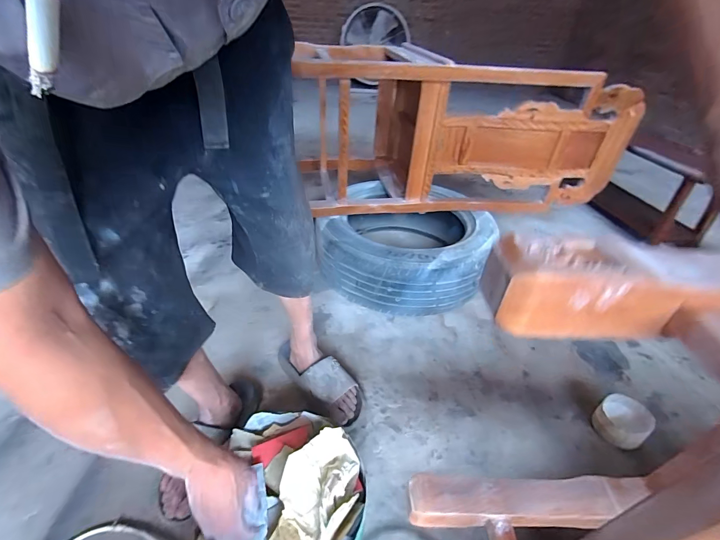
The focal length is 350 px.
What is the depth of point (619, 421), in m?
0.72
